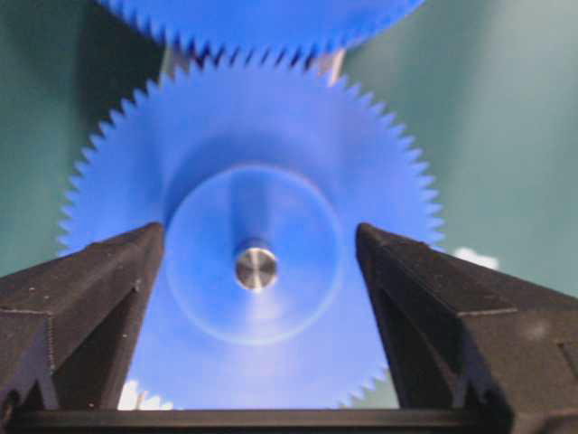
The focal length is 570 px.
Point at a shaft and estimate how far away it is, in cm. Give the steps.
Pixel: (257, 268)
Edge pixels: (256, 244), (256, 293)
Apparent size = 293 - 244 = 49 px
Actual size ≈ 1.4 cm
Distance = focal length × actual size / apparent size = 570 × 1.4 / 49 = 16.3 cm
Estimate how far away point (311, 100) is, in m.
0.182
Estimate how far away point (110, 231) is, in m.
0.183
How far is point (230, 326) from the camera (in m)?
0.180
